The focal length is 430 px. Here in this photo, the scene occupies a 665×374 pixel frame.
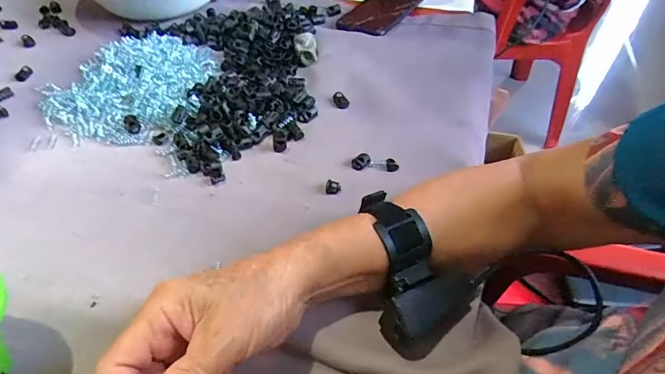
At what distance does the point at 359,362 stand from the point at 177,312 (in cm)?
12.9

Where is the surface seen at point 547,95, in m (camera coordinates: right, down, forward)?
(0.746, -0.318, 1.491)

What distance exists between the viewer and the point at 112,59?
53.9 centimetres

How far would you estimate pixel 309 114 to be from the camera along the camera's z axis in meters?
0.47

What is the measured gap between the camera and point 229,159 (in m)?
0.44

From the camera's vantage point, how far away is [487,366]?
29.2 centimetres

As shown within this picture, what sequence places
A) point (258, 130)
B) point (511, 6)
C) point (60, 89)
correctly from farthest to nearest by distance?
point (511, 6) > point (60, 89) > point (258, 130)

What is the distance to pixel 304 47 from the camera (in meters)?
0.55

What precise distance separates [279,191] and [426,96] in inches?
9.31

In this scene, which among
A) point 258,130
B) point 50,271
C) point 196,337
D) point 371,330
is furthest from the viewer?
point 258,130

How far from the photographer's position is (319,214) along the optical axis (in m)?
0.38

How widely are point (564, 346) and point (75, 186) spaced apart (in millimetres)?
460

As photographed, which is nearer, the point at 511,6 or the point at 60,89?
the point at 60,89

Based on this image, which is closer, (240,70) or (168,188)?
(168,188)

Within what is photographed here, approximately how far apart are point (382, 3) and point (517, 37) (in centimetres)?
52.0

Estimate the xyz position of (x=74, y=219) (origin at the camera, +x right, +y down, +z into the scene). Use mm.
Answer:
(-232, 29, 386)

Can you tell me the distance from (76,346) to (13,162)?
233mm

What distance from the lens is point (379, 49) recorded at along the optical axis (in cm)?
57.4

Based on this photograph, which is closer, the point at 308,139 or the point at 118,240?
the point at 118,240

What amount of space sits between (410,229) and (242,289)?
0.413 ft

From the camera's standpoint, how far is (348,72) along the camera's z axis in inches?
20.57

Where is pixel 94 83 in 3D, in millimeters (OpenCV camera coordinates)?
(-281, -123, 509)

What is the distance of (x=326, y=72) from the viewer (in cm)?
52.5
